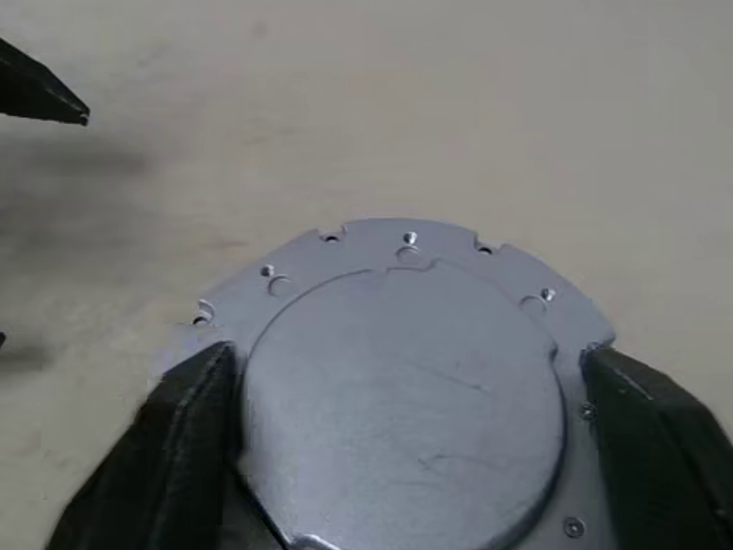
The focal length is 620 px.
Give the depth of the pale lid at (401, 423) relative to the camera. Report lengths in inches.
From the lens, the pale lid at (401, 423) is about 3.8 inches away.
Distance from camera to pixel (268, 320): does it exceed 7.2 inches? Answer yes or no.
no
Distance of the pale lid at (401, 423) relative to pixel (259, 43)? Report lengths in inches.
The distance from pixel (259, 43) to the pale lid at (401, 423) is 7.0 inches.
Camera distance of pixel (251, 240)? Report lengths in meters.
Pixel (251, 240) appears at a camera distance of 0.172 meters.
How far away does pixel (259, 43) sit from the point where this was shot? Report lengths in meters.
Pixel (259, 43) sits 0.229 meters from the camera.
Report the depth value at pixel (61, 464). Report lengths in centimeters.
The distance between the lens and pixel (61, 464) is 12.7 centimeters.
